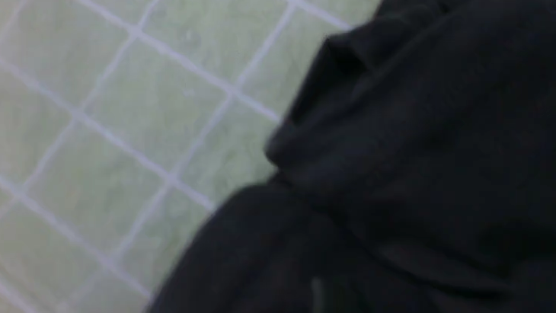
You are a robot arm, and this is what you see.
What's the depth to the surface at (162, 20)? Use metres.

Looks like 0.258 meters.

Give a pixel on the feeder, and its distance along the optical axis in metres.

I can't spot any feeder.

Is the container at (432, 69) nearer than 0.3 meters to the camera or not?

I'd need a view that shows the container, and this one doesn't.

Which one's nearer, the surface at (87, 116) or the surface at (426, 205)?

Should be the surface at (426, 205).

Find the depth of the shirt at (498, 128). Use metres.

The camera is 0.191 meters from the shirt at (498, 128).

